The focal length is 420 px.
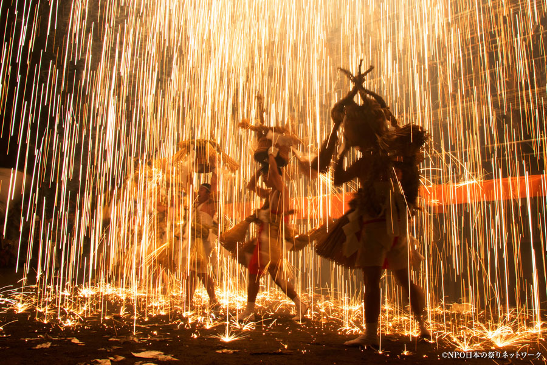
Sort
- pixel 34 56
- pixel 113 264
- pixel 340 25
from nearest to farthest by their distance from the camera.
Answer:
pixel 113 264 → pixel 34 56 → pixel 340 25

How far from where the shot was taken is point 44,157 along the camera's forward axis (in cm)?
902

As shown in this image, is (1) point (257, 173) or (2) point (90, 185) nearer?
(1) point (257, 173)

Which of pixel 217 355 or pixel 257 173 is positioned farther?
pixel 257 173

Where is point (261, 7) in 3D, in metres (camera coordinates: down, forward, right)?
(-3.23, 7.82, -0.23)

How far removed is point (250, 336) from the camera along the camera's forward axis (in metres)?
2.62

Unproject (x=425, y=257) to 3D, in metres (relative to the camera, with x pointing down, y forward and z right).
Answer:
(0.86, 4.88, 1.75)

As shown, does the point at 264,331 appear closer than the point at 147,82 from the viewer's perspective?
Yes

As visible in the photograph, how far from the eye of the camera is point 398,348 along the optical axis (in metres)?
2.23

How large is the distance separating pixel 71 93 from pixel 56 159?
156 cm

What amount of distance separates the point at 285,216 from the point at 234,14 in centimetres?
525

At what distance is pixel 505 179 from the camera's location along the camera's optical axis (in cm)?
419

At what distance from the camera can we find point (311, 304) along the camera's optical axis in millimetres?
4363

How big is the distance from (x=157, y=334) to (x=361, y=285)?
3147 millimetres

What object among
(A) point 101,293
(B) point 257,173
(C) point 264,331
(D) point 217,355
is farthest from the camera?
(A) point 101,293

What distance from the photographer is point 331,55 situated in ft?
38.6

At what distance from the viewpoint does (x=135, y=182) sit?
5.71m

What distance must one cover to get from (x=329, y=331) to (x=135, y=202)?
13.7 ft

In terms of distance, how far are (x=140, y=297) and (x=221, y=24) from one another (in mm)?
5239

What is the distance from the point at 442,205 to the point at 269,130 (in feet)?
7.23

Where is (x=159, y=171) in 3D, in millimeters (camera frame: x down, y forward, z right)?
(-135, 5098, -1373)

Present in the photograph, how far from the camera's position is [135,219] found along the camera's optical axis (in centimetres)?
604

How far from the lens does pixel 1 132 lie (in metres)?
7.66
